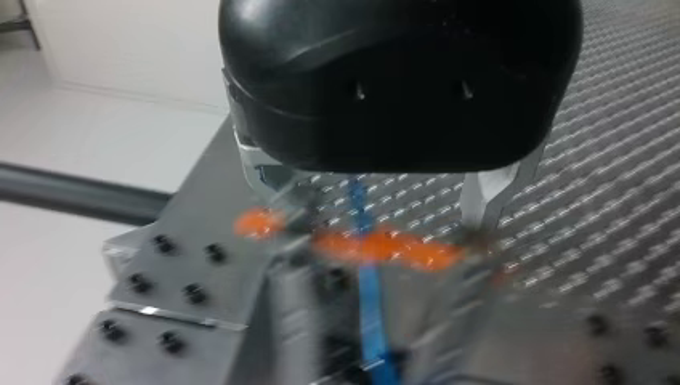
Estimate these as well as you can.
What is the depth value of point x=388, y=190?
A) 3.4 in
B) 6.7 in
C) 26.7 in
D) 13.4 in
D
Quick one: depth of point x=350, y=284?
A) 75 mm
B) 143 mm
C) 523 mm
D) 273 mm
D
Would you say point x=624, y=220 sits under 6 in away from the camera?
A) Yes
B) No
B
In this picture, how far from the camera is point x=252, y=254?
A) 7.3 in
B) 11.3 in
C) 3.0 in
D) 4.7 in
B
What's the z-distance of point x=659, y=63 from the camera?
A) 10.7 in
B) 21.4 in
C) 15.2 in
B
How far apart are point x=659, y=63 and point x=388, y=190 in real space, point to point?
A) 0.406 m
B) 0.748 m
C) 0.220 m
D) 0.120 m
A
